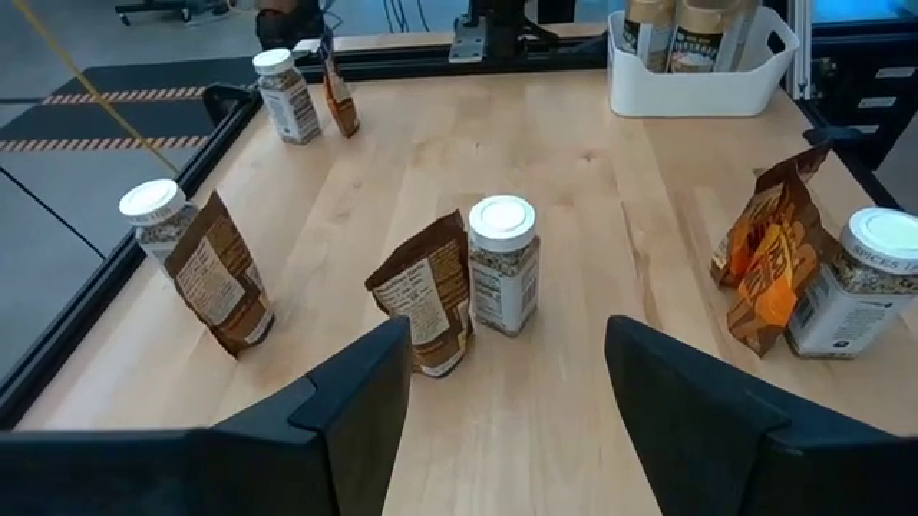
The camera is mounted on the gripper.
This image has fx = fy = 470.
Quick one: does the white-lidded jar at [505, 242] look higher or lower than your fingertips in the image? higher
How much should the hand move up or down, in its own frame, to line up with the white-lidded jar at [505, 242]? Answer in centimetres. 3.4 cm down
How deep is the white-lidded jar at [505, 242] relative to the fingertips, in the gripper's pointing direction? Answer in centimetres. ~18.8 cm
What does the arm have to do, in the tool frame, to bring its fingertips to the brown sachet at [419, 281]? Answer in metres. 0.038 m to the left, 0.057 m down and 0.177 m forward
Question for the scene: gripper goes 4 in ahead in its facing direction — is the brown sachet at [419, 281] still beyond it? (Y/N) Y
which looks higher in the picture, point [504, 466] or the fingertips the fingertips
